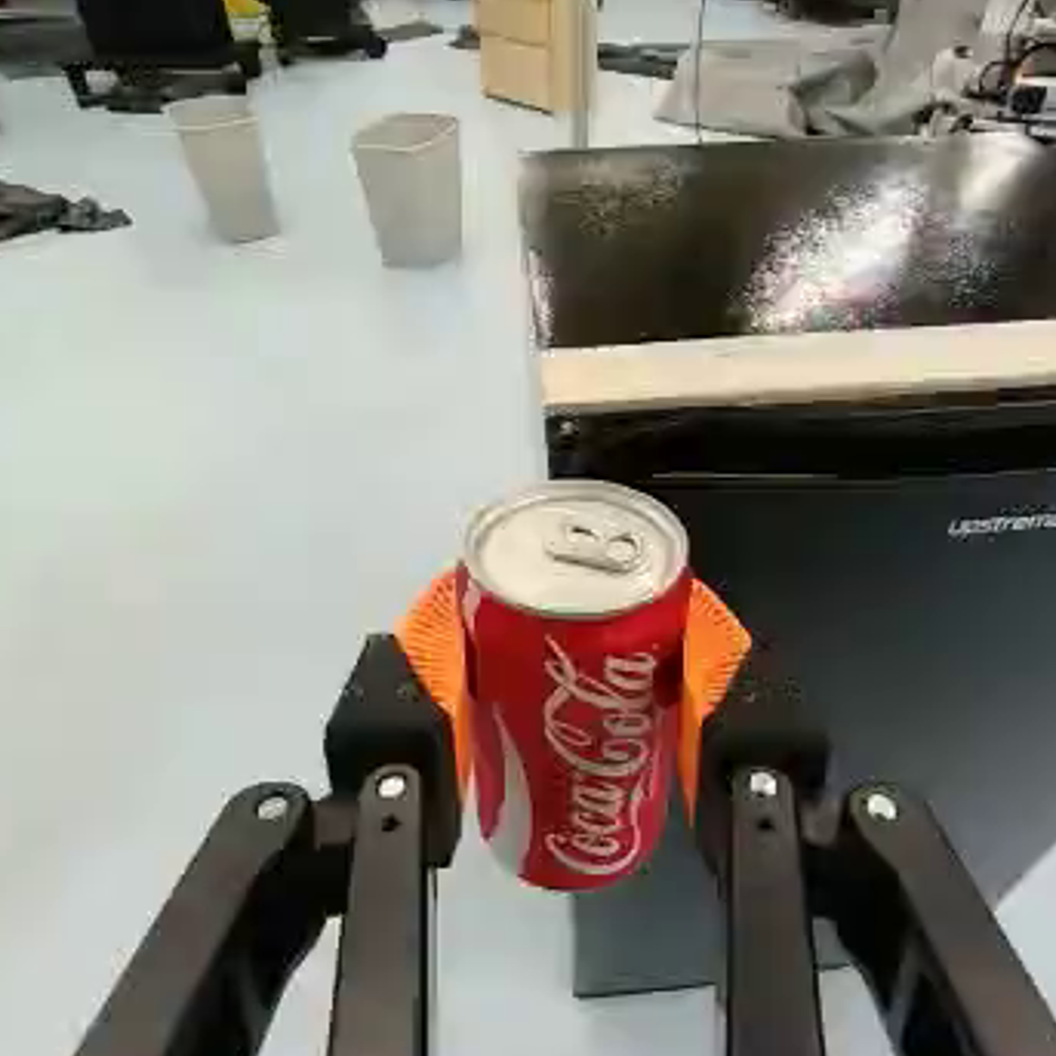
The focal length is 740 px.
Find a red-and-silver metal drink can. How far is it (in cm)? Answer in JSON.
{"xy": [577, 564], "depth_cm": 18.5}
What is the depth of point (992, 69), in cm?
217.5
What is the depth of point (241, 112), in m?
2.292
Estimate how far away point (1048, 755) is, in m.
0.561
